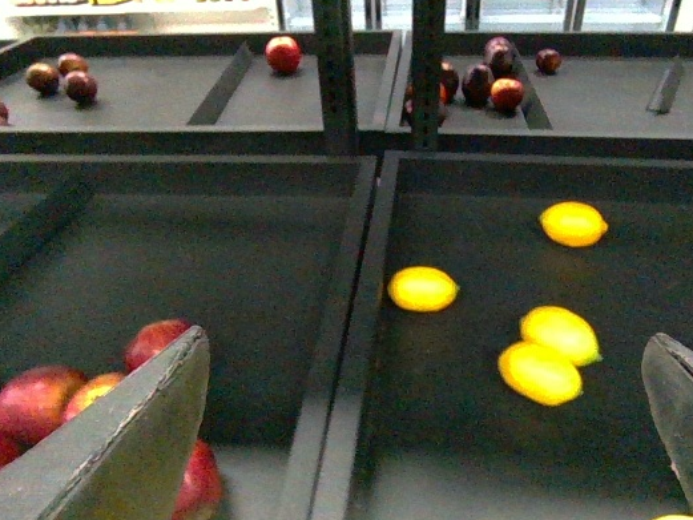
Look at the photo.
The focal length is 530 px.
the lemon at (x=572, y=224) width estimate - 9.6 centimeters
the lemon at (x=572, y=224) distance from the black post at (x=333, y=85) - 42.1 centimeters
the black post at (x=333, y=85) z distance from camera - 82.8 centimeters
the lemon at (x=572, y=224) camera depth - 78.3 centimeters
